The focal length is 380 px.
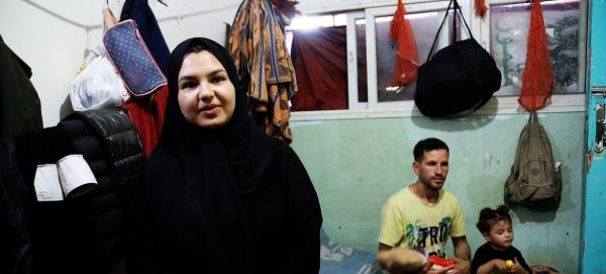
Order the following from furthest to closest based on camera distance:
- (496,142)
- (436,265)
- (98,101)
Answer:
1. (496,142)
2. (436,265)
3. (98,101)

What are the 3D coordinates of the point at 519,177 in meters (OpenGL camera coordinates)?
(1.40, -0.26, -2.46)

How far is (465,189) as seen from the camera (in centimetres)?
269

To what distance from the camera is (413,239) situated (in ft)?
6.37

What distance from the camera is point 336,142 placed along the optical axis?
9.55ft

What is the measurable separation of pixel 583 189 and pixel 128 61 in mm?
2788

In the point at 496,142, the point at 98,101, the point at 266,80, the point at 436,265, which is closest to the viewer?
the point at 98,101

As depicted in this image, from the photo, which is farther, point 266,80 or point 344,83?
point 344,83

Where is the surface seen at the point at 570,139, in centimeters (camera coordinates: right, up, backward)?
(175, -1, -251)

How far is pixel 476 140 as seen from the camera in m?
2.64

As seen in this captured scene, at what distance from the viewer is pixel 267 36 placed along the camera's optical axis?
2.21m

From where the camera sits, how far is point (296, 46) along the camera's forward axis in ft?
9.88

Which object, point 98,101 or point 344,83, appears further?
point 344,83

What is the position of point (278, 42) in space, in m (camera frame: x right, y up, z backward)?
(-0.15, 0.55, -2.24)

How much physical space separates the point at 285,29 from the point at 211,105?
72.5 inches

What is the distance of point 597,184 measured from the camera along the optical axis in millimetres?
2373

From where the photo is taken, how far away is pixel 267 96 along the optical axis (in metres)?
2.17

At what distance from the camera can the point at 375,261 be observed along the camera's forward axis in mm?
2619

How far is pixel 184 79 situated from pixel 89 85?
608mm

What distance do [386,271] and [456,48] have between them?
1464 mm

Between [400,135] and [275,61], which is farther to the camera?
[400,135]

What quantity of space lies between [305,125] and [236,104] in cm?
187

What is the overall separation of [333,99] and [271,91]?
874mm
